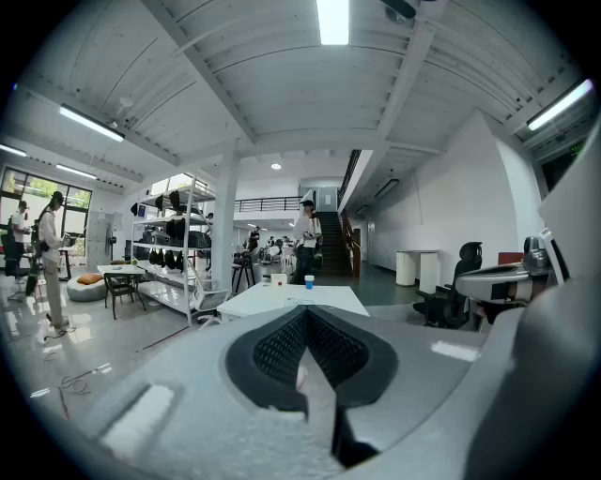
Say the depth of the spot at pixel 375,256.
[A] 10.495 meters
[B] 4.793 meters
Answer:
B
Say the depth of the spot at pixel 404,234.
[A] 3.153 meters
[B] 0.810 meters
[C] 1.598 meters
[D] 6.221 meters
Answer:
A
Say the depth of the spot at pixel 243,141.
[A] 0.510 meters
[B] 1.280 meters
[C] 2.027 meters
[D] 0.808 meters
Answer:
C
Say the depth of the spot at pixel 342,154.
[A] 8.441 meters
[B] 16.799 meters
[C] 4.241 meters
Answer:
C
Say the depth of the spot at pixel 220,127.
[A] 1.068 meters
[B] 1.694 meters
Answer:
B
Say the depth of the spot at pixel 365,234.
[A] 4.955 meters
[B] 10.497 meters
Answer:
A
